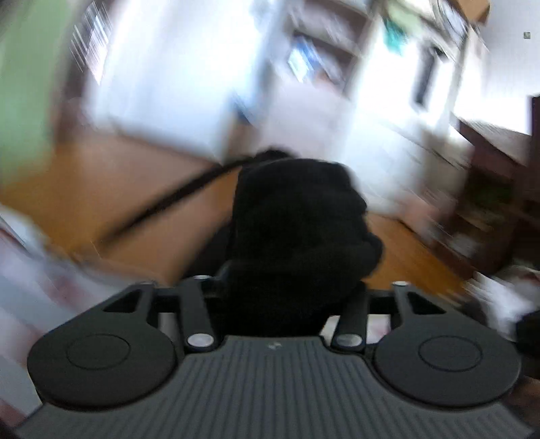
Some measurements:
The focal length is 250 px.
* **camera-to-point x=396, y=131 distance:** 1452 mm.
* **more remote of the wooden floor @ x=111, y=176 and point x=145, y=19:** Point x=145, y=19.
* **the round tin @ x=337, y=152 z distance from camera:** Not found.
